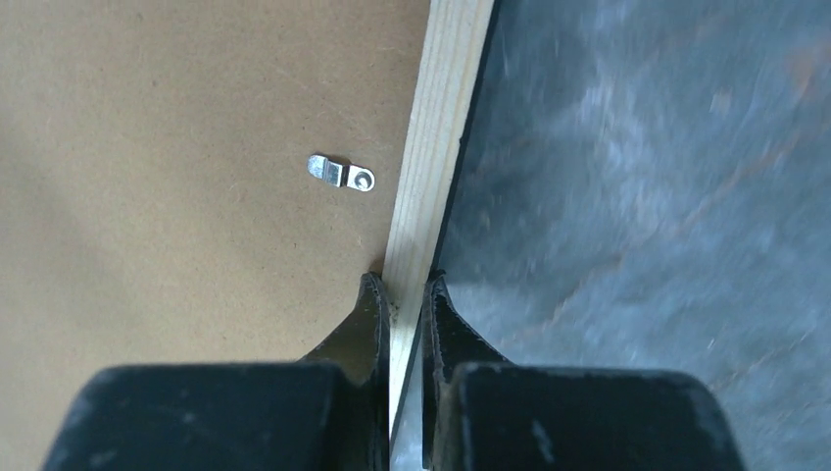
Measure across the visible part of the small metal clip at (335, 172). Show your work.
Real size ≈ 2.2 cm
Opposite edges: (307, 164), (374, 184)
Size in the image = √((374 − 307)² + (184 − 164)²) = 70 px
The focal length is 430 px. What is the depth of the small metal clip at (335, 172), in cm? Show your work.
Depth = focal length × real size ÷ size in the image = 430 × 2.2 ÷ 70 = 13.5 cm
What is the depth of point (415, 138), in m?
0.127
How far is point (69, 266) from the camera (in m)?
0.192
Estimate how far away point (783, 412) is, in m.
0.141
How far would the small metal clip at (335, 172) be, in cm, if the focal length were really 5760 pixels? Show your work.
Depth = focal length × real size ÷ size in the image = 5760 × 2.2 ÷ 70 = 181.0 cm
